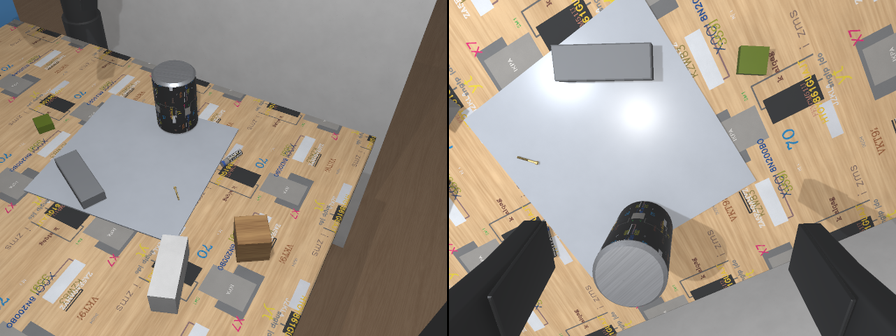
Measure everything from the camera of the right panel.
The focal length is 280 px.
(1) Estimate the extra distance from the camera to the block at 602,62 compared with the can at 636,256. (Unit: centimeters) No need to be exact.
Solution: Approximately 4 cm.
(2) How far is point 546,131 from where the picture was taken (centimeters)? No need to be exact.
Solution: Approximately 35 cm.
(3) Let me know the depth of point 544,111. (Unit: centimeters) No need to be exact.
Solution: Approximately 34 cm.
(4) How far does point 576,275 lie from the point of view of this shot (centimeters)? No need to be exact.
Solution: Approximately 40 cm.
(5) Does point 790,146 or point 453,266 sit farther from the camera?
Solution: Point 453,266.
